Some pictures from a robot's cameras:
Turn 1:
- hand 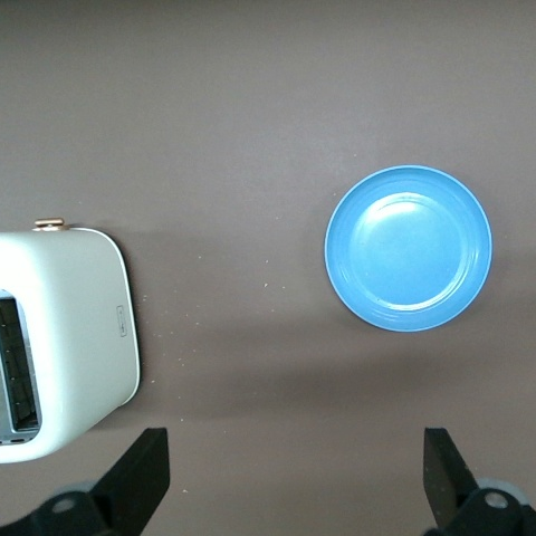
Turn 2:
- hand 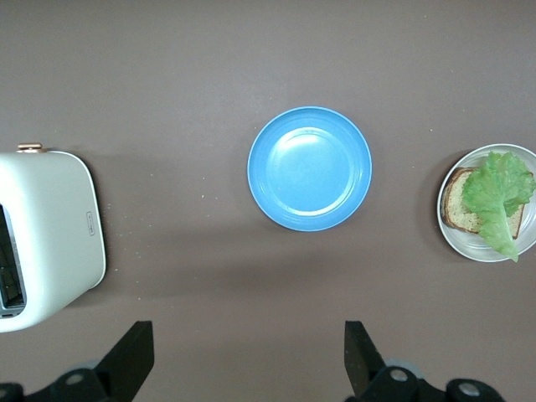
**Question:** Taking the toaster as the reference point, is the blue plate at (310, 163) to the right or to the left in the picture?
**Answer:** right

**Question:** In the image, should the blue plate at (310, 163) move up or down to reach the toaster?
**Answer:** down

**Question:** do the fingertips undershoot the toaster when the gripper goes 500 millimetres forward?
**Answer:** no

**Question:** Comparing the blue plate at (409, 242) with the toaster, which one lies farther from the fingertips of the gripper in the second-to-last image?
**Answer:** the blue plate

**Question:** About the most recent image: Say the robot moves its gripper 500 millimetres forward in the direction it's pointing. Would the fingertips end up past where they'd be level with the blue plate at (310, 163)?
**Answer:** yes

